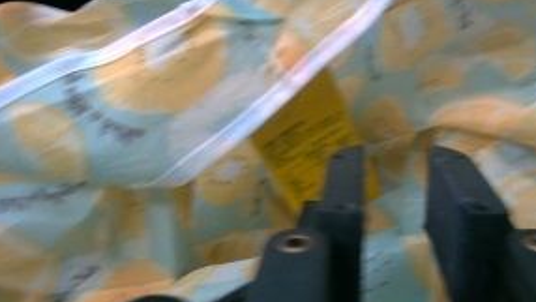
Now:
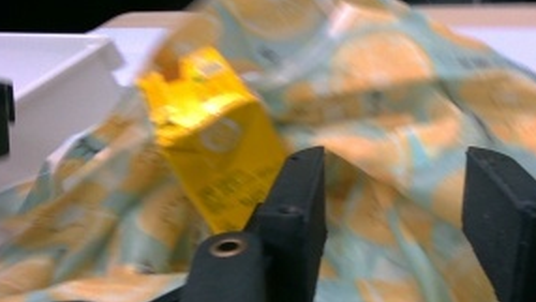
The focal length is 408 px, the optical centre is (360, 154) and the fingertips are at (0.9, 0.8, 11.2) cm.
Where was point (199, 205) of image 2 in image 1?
[262, 159]
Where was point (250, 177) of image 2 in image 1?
[314, 128]
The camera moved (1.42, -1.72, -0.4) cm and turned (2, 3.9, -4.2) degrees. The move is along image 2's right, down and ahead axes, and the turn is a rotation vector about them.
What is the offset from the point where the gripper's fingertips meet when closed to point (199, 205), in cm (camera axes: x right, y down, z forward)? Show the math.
Match in image 1: (262, 159)
Lens distortion: small
Without the rotation = (262, 159) rotated by (-2, -3.9, 4.2) degrees = (231, 165)
Parallax in y = 165 − 205 = -40 px
Pixels from centre = 165 − 154 = 11 px
Depth = (focal length × move down − pixels from centre × move ahead) ÷ parallax = (408 × (-1.72) − 11 × (-0.4)) ÷ (-40) = (-701.76 − (-4.4)) ÷ (-40) = -697.36 ÷ (-40) = 17.4 cm
Right of the camera = (x − centre x) × depth ÷ focal length = (199 − 360) × 17.4 ÷ 408 = -6.9 cm
Down from the camera = (y − centre y) × depth ÷ focal length = (205 − 154) × 17.4 ÷ 408 = 2.2 cm
Offset = (right, down, depth) − fingertips = (-6.9, 2.2, 17.4) − (0.9, 0.8, 11.2) = (-7.8, 1.4, 6.2) cm
Between the fingers? no
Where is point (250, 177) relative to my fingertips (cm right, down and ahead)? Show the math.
Match in image 1: (314, 128)
Lens distortion: small
Without the rotation = (314, 128) rotated by (-2, -3.9, 4.2) degrees = (287, 138)
Parallax in y = 138 − 177 = -39 px
Pixels from centre = 138 − 154 = -16 px
Depth = (focal length × move down − pixels from centre × move ahead) ÷ parallax = (408 × (-1.72) − (-16) × (-0.4)) ÷ (-39) = (-701.76 − 6.4) ÷ (-39) = -708.16 ÷ (-39) = 18.2 cm
Right of the camera = (x − centre x) × depth ÷ focal length = (250 − 360) × 18.2 ÷ 408 = -4.9 cm
Down from the camera = (y − centre y) × depth ÷ focal length = (177 − 154) × 18.2 ÷ 408 = 1.0 cm
Offset = (right, down, depth) − fingertips = (-4.9, 1.0, 18.2) − (0.9, 0.8, 11.2) = (-5.8, 0.2, 7.0) cm
Between the fingers? no
